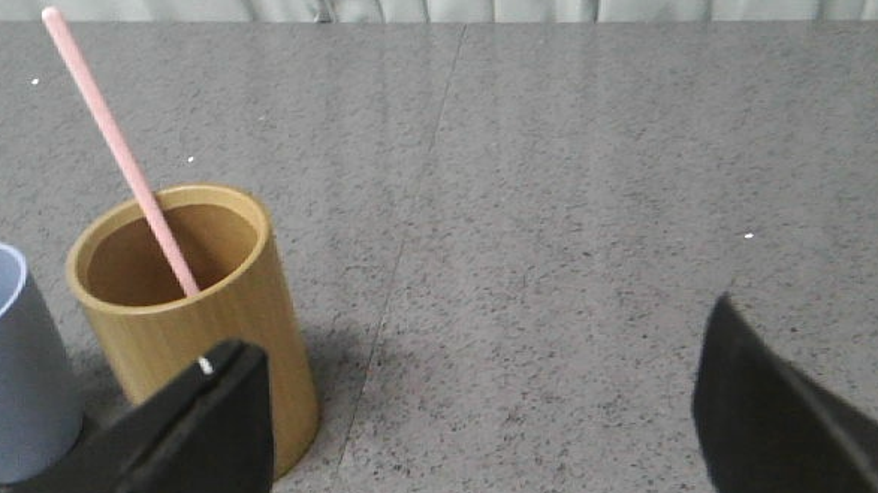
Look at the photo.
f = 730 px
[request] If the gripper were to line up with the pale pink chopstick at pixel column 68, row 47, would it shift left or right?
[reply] Left.
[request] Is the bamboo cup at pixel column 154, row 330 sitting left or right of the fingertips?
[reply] Left.
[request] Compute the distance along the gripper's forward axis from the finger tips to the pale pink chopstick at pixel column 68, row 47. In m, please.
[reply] ~0.21 m.
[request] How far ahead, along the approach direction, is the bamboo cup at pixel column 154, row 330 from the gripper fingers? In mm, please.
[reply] ~147 mm.
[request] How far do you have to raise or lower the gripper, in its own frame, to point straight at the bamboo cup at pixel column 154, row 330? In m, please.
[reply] Down 0.08 m.
